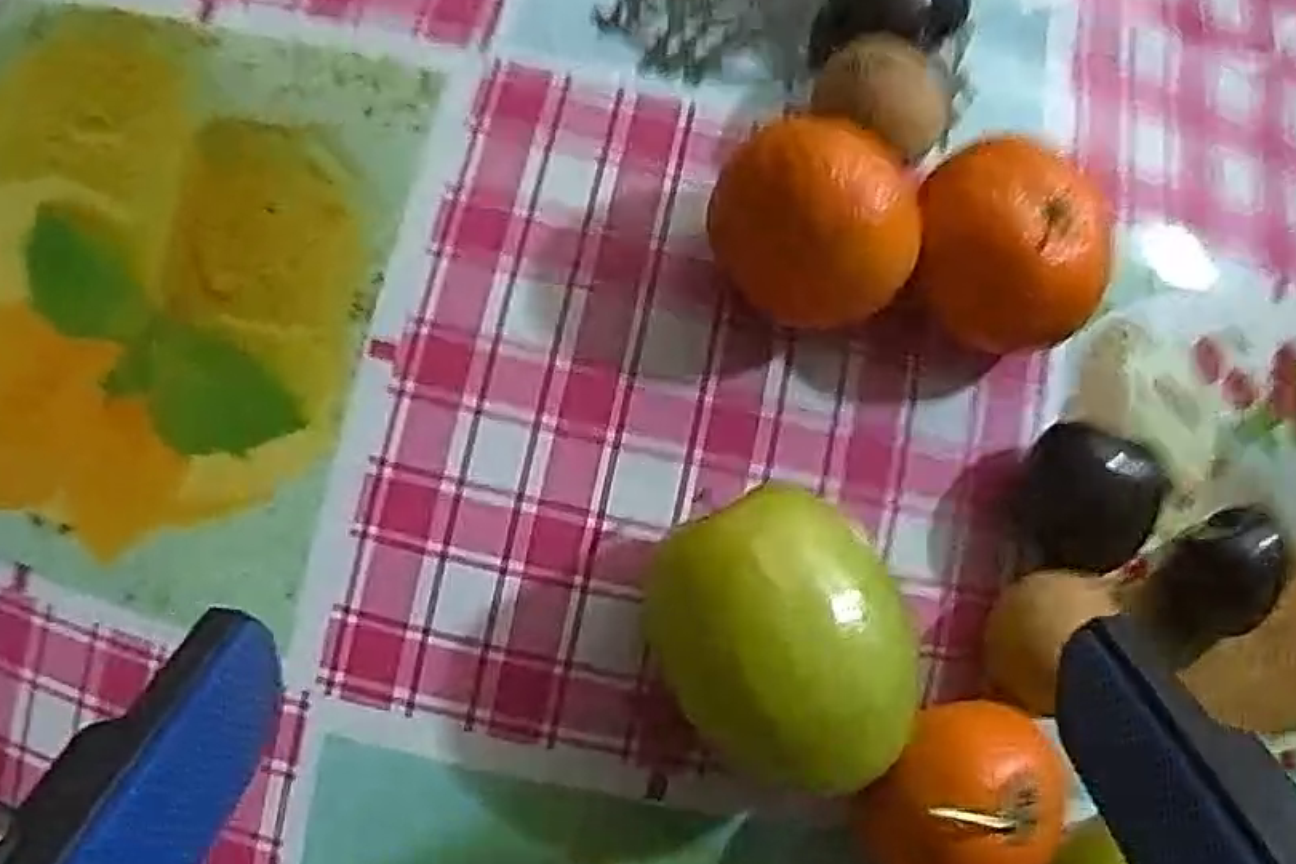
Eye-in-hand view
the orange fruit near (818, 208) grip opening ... 0.036 meters.
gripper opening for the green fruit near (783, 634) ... 0.037 meters.
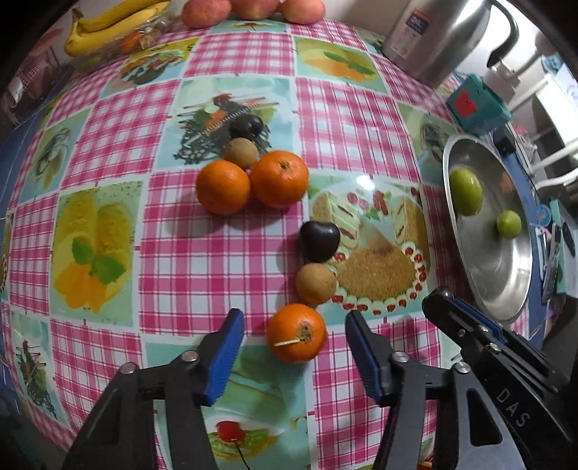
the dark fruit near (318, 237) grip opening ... 0.025 meters.
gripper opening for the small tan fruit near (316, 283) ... 0.026 meters.
